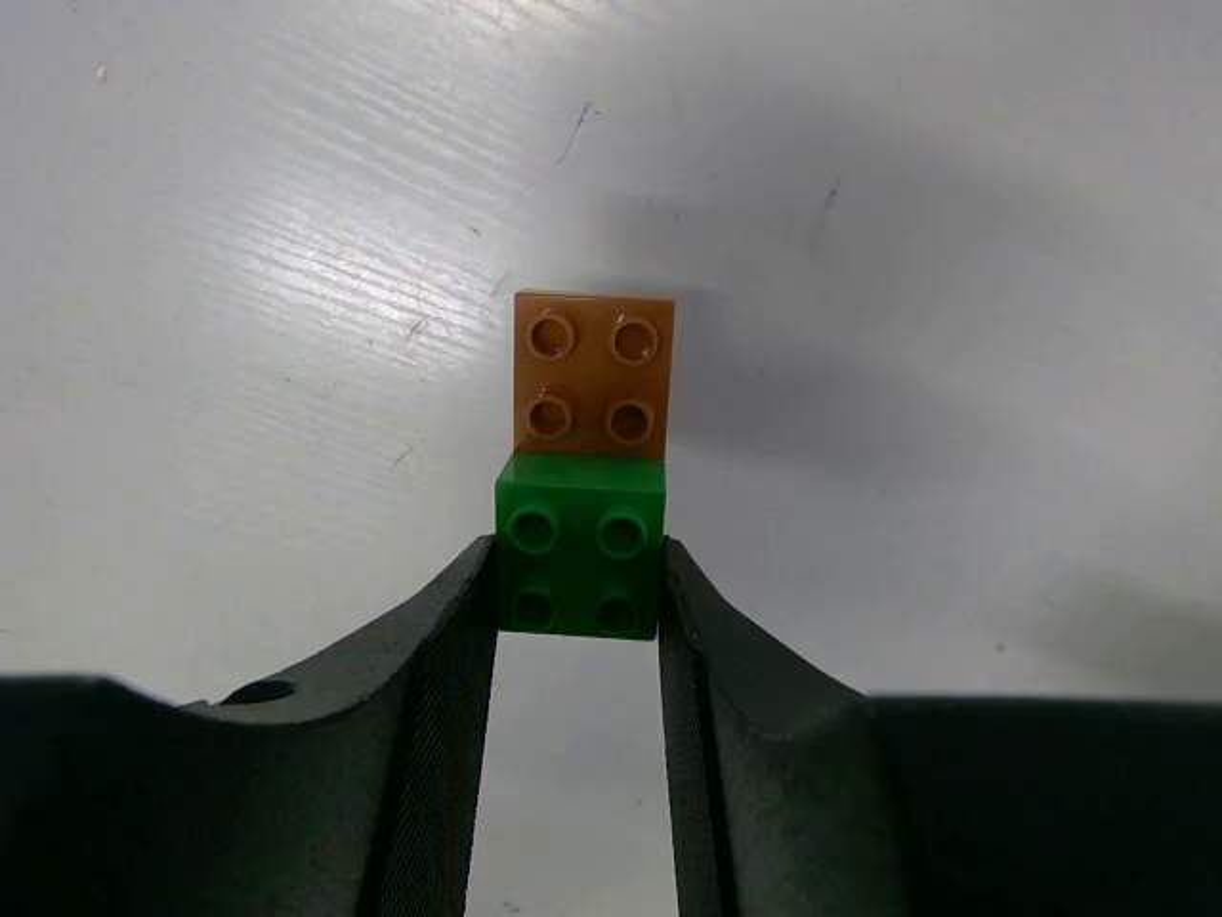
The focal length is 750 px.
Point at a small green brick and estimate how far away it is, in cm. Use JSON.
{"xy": [579, 516], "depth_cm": 13.6}
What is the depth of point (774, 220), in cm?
18.7
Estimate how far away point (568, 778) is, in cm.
27.6
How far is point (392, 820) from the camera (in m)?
0.078
